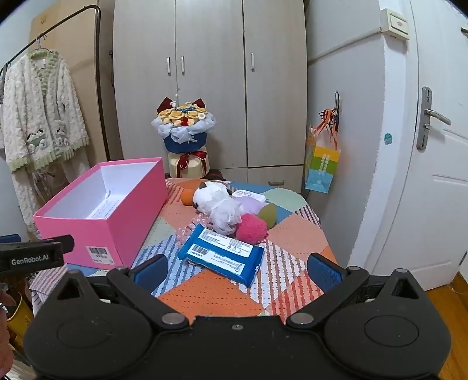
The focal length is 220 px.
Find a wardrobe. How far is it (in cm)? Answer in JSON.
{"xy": [234, 54], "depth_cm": 91.2}
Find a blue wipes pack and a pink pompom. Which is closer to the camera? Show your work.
Blue wipes pack: pixel (236, 260), depth ≈ 33.4 cm
Pink pompom: pixel (251, 231), depth ≈ 38.0 cm
Compare the depths: 33.4 < 38.0
Closer to the camera: blue wipes pack
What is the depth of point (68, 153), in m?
0.929
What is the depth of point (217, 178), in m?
1.060
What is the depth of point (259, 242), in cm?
40.2
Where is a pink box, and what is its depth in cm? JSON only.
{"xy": [111, 190], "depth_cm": 55.7}
